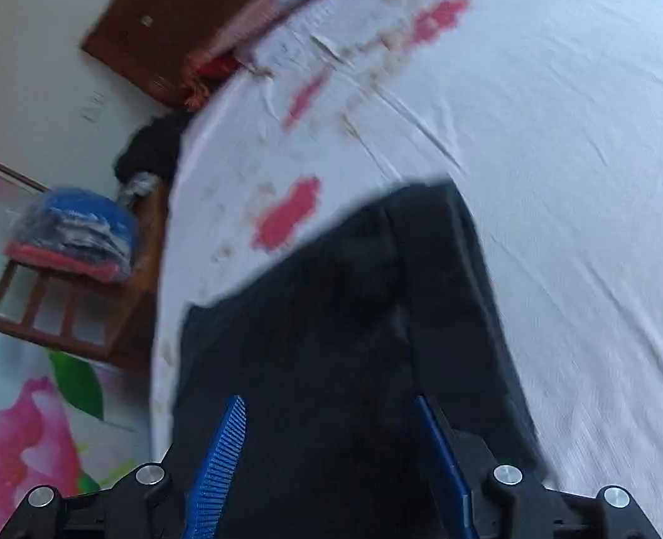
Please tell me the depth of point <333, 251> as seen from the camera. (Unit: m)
0.205 m
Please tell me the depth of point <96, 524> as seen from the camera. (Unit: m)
0.056 m
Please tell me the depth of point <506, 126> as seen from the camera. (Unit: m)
0.249 m
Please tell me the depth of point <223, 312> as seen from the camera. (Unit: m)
0.299 m
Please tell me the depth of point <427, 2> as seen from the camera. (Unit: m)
0.437 m
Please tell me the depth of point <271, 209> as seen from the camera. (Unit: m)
0.456 m
